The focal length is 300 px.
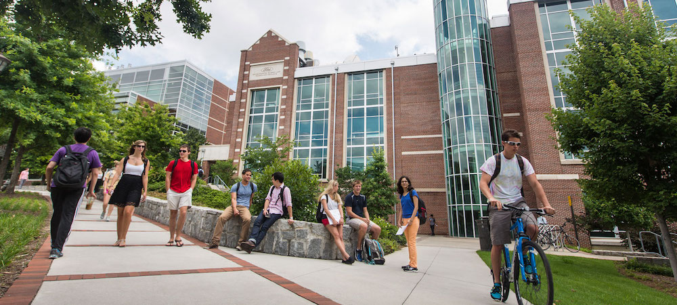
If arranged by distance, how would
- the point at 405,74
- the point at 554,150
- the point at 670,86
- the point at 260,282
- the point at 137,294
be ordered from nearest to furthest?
the point at 137,294 < the point at 260,282 < the point at 670,86 < the point at 554,150 < the point at 405,74

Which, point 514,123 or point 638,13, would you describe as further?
point 514,123

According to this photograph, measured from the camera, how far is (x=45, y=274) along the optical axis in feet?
9.34

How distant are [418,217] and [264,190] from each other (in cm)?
376

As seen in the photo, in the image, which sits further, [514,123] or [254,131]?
[254,131]

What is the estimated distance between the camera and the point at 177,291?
2678 millimetres

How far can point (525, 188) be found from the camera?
2134 centimetres

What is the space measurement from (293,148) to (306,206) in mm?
22255

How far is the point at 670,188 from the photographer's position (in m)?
7.32

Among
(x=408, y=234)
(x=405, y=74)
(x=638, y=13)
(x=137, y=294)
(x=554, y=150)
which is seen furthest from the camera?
(x=405, y=74)

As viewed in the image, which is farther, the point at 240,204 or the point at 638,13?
the point at 638,13

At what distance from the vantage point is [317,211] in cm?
603

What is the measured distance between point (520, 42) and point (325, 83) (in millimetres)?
17111

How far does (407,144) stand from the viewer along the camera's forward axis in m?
26.5

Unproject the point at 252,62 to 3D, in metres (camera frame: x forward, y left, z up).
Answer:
(32.69, 9.40, 9.85)

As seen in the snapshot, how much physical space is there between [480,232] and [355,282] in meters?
8.45

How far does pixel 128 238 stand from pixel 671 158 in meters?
12.1

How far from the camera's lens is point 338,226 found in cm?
595

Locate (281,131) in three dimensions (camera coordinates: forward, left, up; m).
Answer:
(29.67, 5.70, 2.06)

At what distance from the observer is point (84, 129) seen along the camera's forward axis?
13.9 ft

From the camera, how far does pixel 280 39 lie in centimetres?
3256

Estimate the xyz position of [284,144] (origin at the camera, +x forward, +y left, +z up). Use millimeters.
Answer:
(28484, 5214, 745)

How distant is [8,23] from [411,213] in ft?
62.1
